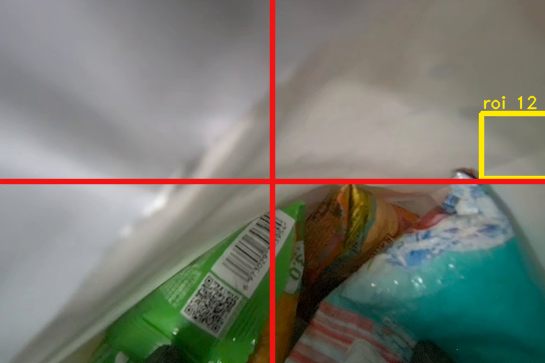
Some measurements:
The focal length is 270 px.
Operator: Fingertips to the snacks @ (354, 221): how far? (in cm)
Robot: 5.4 cm
